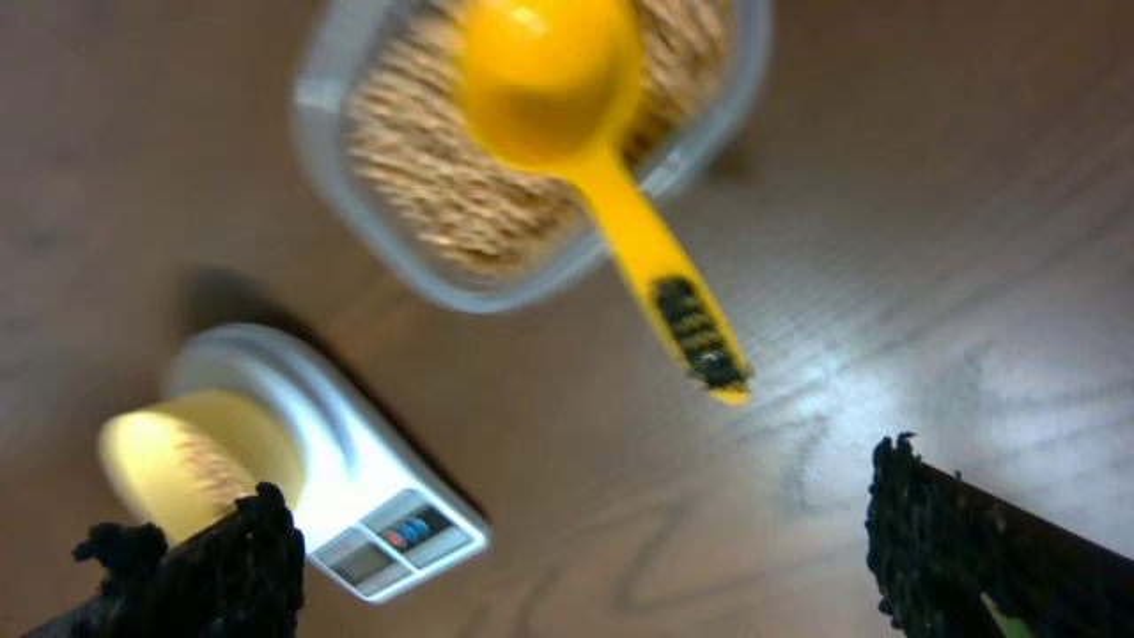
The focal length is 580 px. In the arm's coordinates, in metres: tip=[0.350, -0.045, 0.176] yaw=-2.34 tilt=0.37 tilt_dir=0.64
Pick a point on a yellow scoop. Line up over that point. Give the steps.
Yellow scoop: at (553, 62)
Where the gripper would land: (681, 308)
Gap right in the picture: about -0.053 m
Gap up in the picture: about 0.077 m
Picture right, in the arm's axes = (cos(yaw), sin(yaw)) = (cos(-2.34), sin(-2.34)) = (-0.696, -0.718)
Picture up, in the arm's axes = (-sin(yaw), cos(yaw)) = (0.718, -0.696)
Move = gap right * picture right + gap up * picture up = -0.053 * (-0.696, -0.718) + 0.077 * (0.718, -0.696) = (0.092, -0.016) m
New position = tip + move = (0.350, -0.045) + (0.092, -0.016) = (0.442, -0.061) m
Distance to move = sqrt(0.092^2 + (-0.016)^2) = 0.093 m
Lined up before moving (within 0.02 m)? 0.093 >= 0.02, so no
